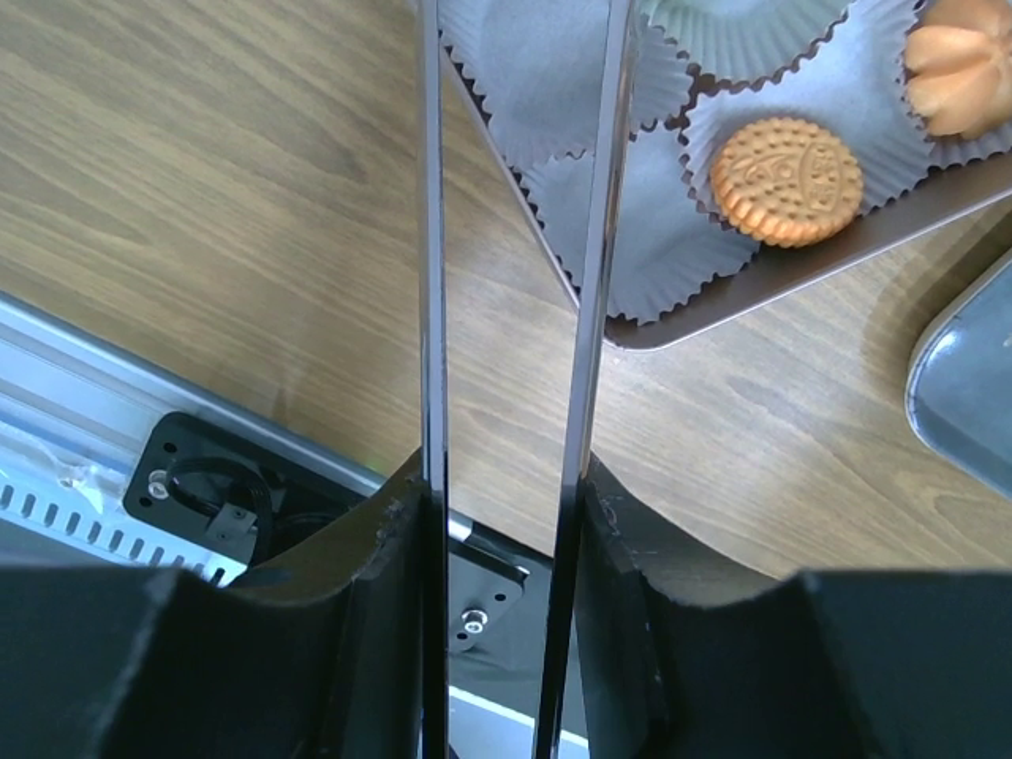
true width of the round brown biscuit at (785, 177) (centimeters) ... 4.5
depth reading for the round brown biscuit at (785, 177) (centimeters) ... 19.9
